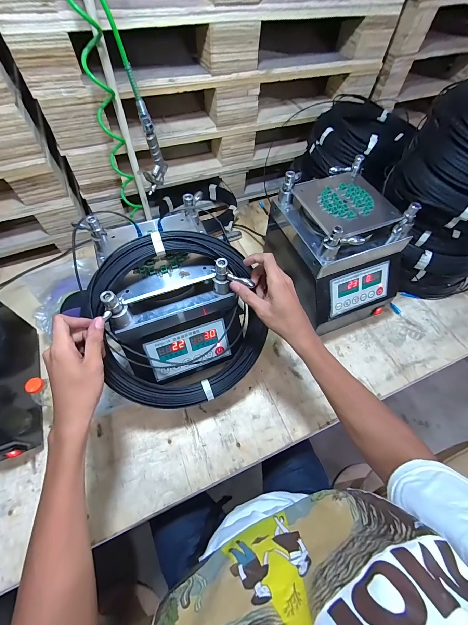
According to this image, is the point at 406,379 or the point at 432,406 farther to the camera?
the point at 432,406

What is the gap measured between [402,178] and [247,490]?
116.7 cm

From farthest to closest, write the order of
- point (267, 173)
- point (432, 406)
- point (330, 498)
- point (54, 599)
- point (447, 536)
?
point (432, 406) > point (267, 173) > point (330, 498) > point (54, 599) > point (447, 536)

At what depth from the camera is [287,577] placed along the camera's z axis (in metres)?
0.252

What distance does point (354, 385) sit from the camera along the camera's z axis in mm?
381

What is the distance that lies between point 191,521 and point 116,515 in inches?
6.52

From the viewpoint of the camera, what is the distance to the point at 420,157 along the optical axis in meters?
0.546

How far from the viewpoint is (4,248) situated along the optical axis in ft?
2.876

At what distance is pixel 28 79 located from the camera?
1.895ft

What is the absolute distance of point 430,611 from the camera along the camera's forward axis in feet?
0.550

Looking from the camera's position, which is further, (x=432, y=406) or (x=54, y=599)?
(x=432, y=406)

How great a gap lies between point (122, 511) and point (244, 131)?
1033 millimetres

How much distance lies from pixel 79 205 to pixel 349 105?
0.977m

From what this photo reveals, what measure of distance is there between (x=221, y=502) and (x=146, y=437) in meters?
0.264

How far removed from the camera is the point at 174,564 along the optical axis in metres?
0.499

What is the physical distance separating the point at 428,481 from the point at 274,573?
0.201m

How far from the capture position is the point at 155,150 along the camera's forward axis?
0.616 meters

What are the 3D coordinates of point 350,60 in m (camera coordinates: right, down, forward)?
(0.361, -0.781, 0.817)

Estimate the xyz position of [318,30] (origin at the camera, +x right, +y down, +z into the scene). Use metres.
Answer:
(0.270, -0.900, 0.842)

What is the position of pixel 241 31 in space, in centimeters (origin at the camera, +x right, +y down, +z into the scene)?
(1.7, -69.4, 65.2)

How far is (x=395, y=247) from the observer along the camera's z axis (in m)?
0.556

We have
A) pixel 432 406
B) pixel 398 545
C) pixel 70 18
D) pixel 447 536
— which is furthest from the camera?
pixel 432 406

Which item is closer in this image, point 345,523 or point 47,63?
point 345,523
